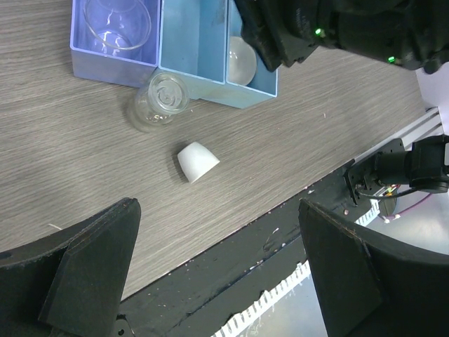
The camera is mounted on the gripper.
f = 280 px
In a left-to-right scan of the image, is the blue box at (94, 66) met after or before the midpoint?
before

Between saying the blue box at (94, 66) is on the photo's right and saying it is on the photo's left, which is accurate, the first or the second?
the second

